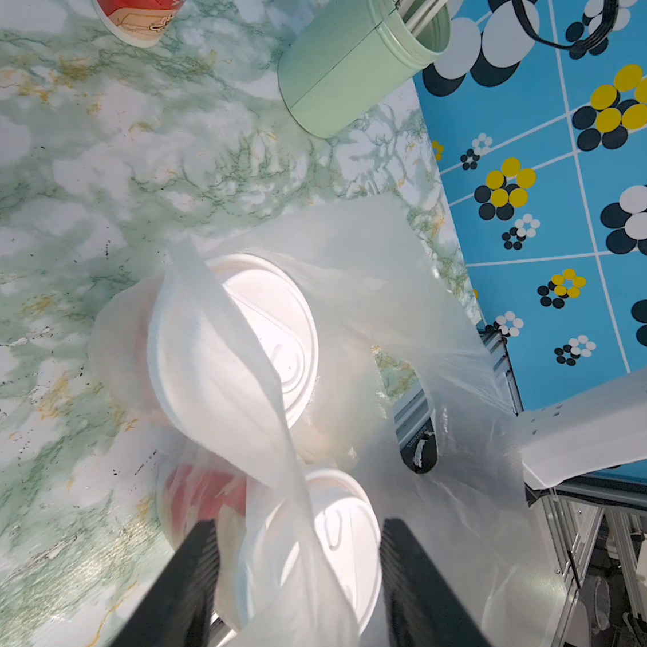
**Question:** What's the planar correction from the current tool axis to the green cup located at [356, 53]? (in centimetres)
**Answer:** It's 6.2 cm right and 13.8 cm up in the gripper's frame.

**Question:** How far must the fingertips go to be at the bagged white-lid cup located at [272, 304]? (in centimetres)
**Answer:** I'd put it at 11.9 cm.

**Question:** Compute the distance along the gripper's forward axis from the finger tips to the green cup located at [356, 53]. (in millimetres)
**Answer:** Roughly 378 mm.

